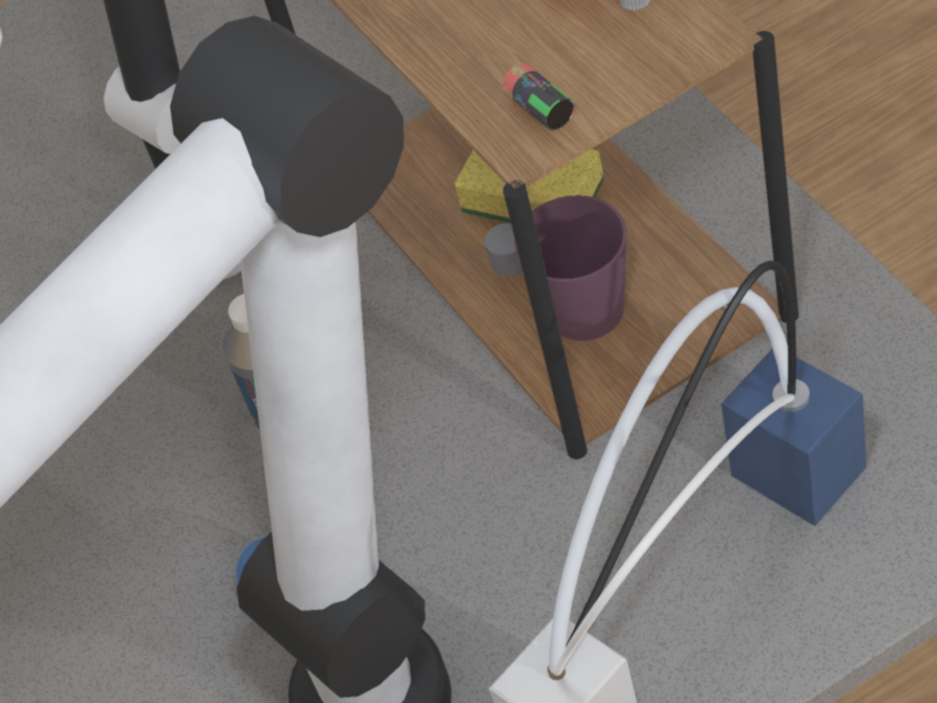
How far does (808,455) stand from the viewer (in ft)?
5.057

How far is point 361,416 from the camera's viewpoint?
1.333 m

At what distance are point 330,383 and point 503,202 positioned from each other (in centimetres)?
57.5

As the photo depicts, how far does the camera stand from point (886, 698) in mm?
2492

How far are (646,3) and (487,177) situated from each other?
33.8cm

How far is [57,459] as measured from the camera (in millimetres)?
1790

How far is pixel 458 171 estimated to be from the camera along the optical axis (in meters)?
1.902

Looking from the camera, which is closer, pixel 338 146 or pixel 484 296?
pixel 338 146

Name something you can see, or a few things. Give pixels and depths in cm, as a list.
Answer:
- battery [538,96]: 146.8 cm
- cylinder [502,251]: 179.6 cm

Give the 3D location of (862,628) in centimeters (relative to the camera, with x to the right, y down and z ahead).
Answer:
(29.0, 20.4, 155.8)

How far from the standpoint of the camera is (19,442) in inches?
43.84

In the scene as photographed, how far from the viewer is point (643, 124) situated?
1905 mm

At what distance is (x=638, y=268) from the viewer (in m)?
1.796

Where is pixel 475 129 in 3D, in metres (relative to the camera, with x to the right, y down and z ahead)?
(0.005, -0.157, 1.494)

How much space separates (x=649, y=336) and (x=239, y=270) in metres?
0.379

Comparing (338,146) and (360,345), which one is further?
(360,345)

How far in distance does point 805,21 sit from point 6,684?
1.918m

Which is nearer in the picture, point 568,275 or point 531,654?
point 531,654
